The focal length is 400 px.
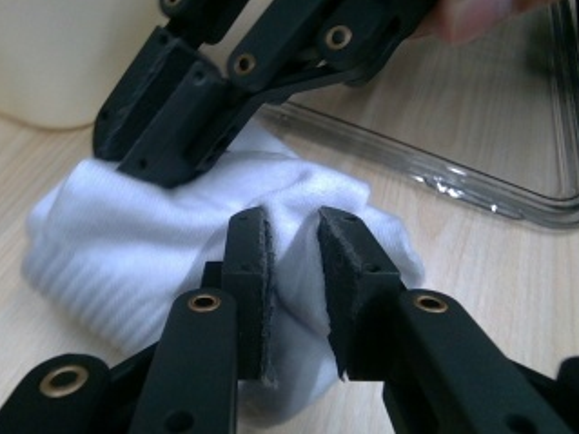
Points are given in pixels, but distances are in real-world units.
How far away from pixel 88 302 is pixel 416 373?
6.8cm

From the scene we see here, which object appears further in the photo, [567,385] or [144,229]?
[144,229]

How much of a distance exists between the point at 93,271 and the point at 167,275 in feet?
0.054

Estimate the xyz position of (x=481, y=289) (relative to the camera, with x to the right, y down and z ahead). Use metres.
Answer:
(0.070, 0.027, 0.151)

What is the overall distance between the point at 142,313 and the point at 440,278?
10.9 centimetres

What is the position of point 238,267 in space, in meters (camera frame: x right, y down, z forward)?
(-0.009, 0.009, 0.071)

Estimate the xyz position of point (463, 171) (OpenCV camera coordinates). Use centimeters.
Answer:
(7.4, -2.0, 17.5)

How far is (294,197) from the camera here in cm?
9.9

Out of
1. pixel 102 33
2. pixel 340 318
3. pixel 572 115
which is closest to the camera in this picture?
pixel 340 318

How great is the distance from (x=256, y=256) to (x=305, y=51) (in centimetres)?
4.9

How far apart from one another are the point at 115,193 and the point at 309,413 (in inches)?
3.24

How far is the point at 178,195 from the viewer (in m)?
0.094

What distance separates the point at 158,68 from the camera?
0.088 metres

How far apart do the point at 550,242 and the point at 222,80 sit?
15.3cm

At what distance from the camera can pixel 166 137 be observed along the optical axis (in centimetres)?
8.6

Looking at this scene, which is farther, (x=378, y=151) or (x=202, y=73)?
(x=378, y=151)

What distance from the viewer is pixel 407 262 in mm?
100

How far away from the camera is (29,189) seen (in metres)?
0.131

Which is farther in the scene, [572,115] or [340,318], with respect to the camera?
[572,115]

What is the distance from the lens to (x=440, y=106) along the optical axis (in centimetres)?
20.1

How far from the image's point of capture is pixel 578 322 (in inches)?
6.00

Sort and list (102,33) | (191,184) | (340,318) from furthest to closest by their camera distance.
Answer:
(102,33), (191,184), (340,318)

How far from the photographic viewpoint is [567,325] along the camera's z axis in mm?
151
